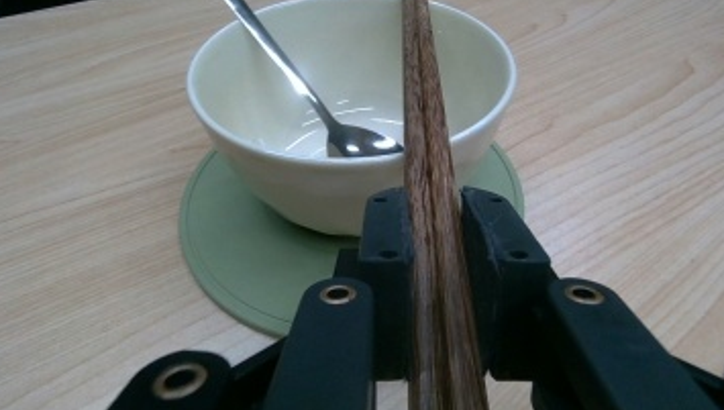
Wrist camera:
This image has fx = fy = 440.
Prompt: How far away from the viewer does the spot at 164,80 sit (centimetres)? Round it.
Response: roughly 29 centimetres

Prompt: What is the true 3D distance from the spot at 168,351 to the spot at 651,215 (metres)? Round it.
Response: roughly 0.21 metres

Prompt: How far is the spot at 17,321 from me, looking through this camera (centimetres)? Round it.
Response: roughly 18 centimetres

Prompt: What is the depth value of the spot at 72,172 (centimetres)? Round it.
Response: roughly 23 centimetres

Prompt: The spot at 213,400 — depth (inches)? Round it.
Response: roughly 2 inches

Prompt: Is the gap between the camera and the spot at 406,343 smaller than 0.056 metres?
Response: no

